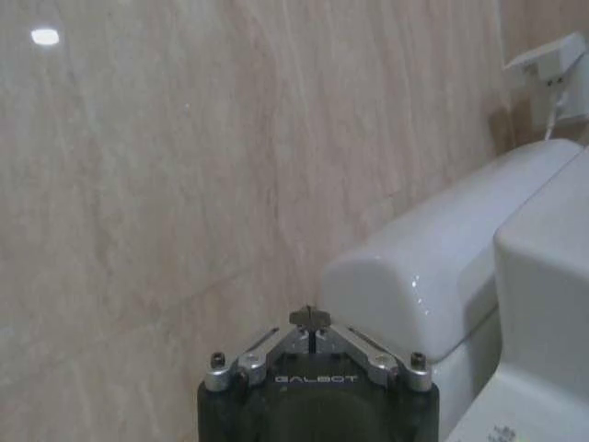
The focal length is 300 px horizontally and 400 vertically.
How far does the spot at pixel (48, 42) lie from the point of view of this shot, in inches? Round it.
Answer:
approximately 10 in
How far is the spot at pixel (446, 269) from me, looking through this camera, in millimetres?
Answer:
approximately 239 mm
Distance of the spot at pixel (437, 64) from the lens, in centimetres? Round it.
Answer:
approximately 58 cm
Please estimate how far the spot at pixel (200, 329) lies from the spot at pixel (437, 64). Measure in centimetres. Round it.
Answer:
approximately 56 cm
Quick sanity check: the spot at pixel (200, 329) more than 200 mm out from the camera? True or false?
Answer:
true
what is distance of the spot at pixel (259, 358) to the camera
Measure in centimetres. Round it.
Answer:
approximately 13 cm
